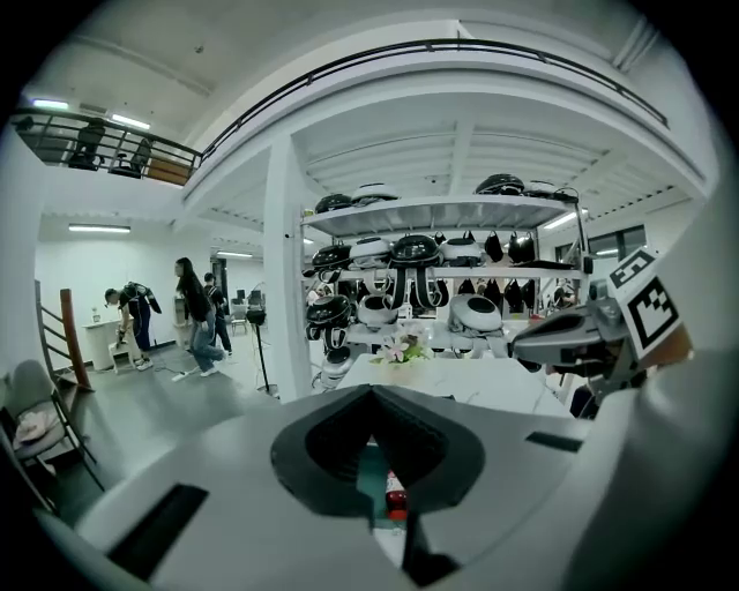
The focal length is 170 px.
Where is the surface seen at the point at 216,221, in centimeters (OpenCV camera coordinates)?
(-285.4, -143.5, 251.8)

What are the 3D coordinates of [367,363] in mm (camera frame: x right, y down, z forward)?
(-3, 278, 708)

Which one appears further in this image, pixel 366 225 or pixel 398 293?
pixel 366 225

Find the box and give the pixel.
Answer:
(371,471)

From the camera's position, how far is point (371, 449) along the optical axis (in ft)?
0.85

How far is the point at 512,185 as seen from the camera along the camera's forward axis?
2.589 feet

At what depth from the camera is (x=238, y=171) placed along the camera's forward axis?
139.0 centimetres

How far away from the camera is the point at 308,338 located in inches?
44.91

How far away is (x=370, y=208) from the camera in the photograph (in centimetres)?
103.4

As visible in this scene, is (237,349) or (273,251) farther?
(237,349)

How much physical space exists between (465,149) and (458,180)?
586mm

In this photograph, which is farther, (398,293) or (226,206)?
(226,206)

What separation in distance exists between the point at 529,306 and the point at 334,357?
1723 millimetres

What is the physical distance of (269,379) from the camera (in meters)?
2.20

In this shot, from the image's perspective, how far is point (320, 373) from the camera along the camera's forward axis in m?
1.35

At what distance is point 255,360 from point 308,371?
2.06m

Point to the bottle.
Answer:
(395,495)

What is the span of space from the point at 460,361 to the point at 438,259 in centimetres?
60.9

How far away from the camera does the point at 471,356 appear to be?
0.87 m
